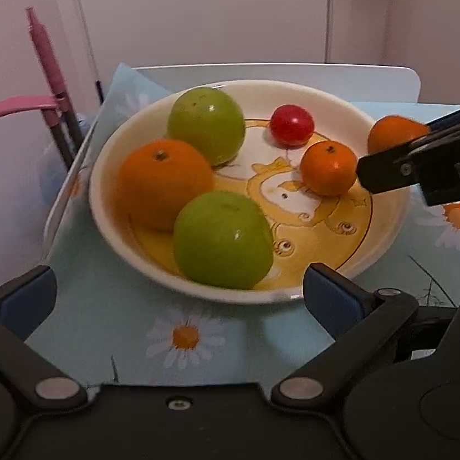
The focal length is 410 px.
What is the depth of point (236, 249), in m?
0.187
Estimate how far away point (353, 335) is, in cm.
7.6
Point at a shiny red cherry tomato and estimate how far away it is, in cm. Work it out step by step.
Pixel: (290, 121)
Edge pixels: (292, 104), (292, 146)
Apparent size = 146 - 104 = 42 px
Physical size ~ 3.1 cm
Distance = focal length * physical size / apparent size = 410 * 3.1 / 42 = 30.3 cm
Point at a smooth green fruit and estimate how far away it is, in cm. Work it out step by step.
Pixel: (222, 241)
Edge pixels: (173, 239), (272, 239)
Apparent size = 272 - 173 = 99 px
Physical size ~ 4.8 cm
Distance = focal length * physical size / apparent size = 410 * 4.8 / 99 = 19.9 cm
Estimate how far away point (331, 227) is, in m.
0.241
